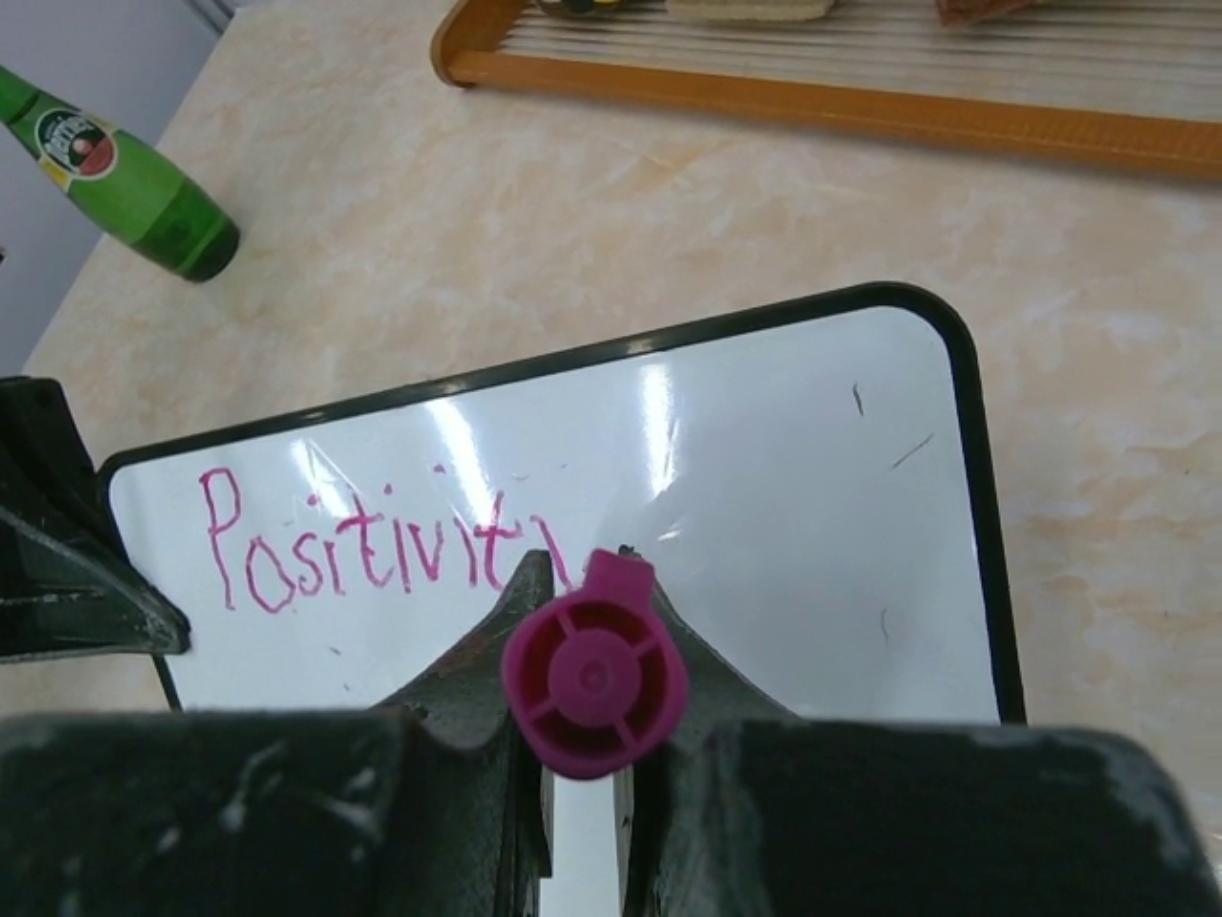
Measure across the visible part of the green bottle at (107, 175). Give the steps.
Actual size ~ 5.8 cm
Edges: (84, 210), (132, 139)
Size in the image = sqrt((132 - 84)**2 + (210 - 139)**2) = 86 px
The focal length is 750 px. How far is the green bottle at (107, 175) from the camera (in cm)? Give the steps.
Distance from the camera = focal length * actual size / size in the image = 750 * 5.8 / 86 = 50.6 cm
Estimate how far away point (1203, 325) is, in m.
0.278
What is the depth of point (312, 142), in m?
0.594
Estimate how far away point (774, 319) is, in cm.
18.0
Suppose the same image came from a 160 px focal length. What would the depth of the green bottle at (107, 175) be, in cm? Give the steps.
Distance from the camera = focal length * actual size / size in the image = 160 * 5.8 / 86 = 10.8 cm
